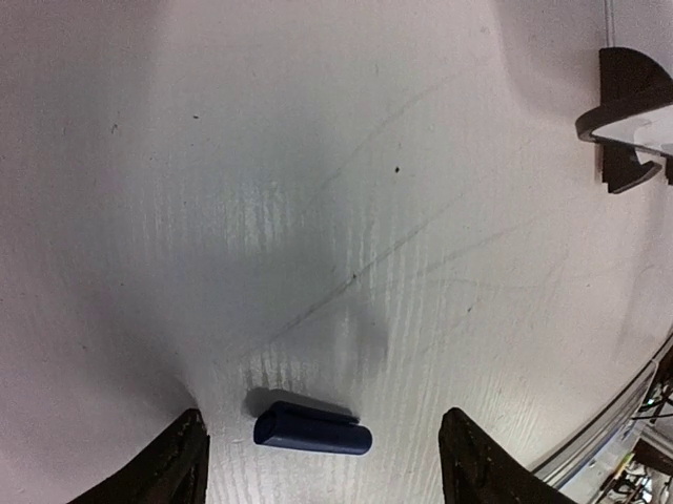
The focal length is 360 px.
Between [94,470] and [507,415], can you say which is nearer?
[94,470]

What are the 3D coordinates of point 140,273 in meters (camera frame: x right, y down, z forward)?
(-0.046, 0.007, 0.079)

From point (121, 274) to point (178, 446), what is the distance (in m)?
0.04

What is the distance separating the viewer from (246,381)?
0.324ft

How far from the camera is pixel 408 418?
0.434 feet

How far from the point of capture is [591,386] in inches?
9.06

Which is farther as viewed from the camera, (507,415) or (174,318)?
(507,415)

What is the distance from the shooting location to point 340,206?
9.6 centimetres

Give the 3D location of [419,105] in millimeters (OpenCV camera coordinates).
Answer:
(27, -41, 97)

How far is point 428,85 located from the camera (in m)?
0.10

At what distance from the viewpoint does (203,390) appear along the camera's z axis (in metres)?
0.09

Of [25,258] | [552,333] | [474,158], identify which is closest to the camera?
[25,258]

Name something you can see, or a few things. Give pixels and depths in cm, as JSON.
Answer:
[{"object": "blue cap", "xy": [313, 431], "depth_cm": 10.4}, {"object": "table", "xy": [315, 159], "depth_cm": 9.0}]

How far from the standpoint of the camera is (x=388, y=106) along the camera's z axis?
0.307ft

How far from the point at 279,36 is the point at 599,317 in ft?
0.82

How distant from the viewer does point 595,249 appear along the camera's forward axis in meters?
0.16

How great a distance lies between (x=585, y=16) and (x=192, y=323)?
8.40 inches
